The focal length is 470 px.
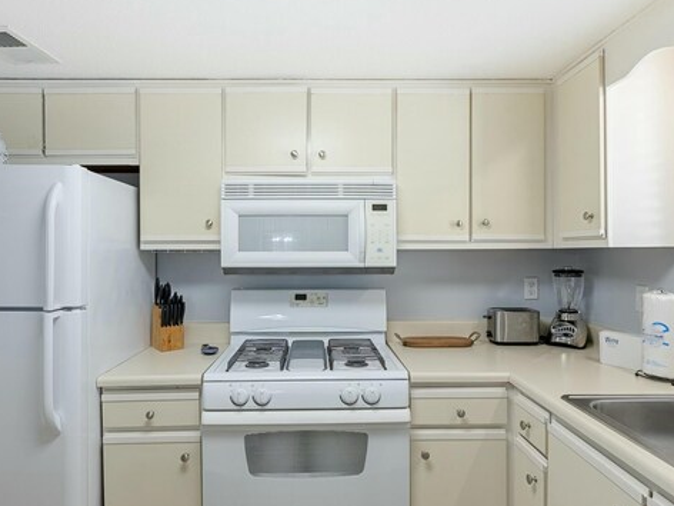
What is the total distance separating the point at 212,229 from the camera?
7.14 ft

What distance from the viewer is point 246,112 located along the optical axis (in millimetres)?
2170

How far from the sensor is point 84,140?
6.97 feet

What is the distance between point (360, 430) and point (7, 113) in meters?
2.14

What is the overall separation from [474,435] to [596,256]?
1174 mm

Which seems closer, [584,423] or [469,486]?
[584,423]

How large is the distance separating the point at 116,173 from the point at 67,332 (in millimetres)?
1067

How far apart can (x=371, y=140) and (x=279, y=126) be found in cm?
45

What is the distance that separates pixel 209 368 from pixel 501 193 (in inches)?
61.6

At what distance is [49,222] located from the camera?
1.55 meters

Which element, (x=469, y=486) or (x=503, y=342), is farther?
(x=503, y=342)

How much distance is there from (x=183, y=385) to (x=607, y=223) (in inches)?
68.8

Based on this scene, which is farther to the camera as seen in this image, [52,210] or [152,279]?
[152,279]

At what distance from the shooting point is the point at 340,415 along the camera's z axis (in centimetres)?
182

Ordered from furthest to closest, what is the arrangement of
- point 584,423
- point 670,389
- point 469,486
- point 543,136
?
1. point 543,136
2. point 469,486
3. point 670,389
4. point 584,423

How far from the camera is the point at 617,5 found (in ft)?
5.14

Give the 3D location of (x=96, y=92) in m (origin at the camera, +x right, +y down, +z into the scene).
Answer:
(-1.14, -0.76, 2.12)

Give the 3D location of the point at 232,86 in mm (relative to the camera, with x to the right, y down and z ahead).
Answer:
(-500, -790, 2162)

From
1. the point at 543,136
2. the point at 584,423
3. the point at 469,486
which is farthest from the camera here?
the point at 543,136

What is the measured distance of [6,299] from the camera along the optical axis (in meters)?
1.58

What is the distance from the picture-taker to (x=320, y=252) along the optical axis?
2.16 meters

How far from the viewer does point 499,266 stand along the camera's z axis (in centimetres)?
260

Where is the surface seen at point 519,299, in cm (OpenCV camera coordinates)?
(99, 25, 261)
